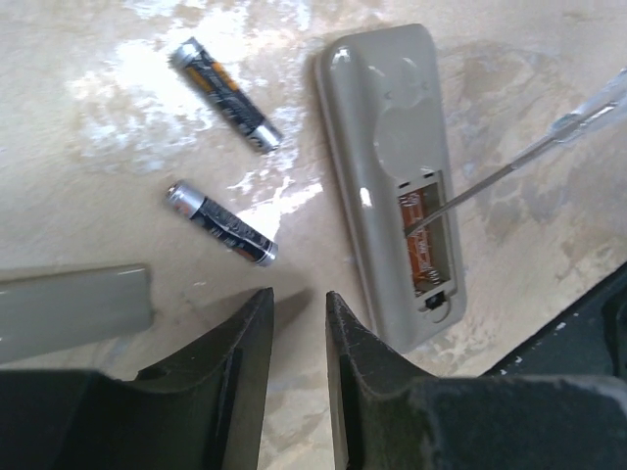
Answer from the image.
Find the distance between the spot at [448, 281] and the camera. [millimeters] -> Maybe 168 mm.
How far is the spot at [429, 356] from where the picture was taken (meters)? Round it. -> About 0.20 m.
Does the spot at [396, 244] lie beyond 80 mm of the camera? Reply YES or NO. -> YES
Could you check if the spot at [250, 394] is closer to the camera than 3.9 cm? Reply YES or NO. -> NO
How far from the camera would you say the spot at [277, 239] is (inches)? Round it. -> 6 in, roughly.
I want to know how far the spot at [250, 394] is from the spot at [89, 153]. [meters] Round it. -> Around 0.09 m.
